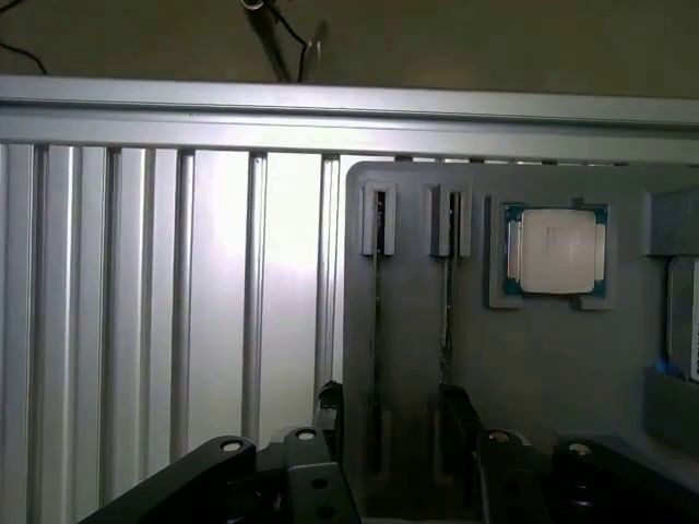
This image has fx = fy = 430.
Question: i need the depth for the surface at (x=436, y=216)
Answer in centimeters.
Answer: 21.1 cm

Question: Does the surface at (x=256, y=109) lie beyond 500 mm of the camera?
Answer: no

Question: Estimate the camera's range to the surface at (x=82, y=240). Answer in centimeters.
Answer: 23.3 cm

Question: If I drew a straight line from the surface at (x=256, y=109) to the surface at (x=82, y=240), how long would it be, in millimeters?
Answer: 119 mm

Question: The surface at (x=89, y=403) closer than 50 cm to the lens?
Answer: yes

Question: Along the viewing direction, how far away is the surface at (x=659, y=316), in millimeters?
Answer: 226 mm

